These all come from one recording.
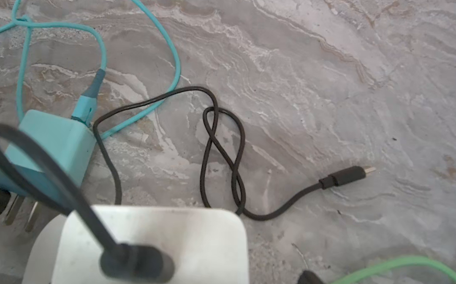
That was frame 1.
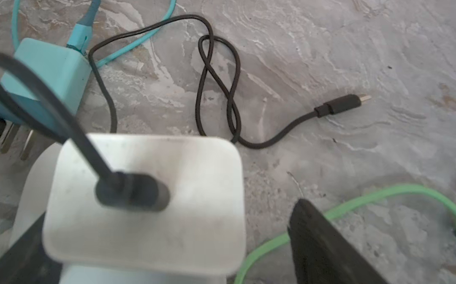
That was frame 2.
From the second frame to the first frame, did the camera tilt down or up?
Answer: up
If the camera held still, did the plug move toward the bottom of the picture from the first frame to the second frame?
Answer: no
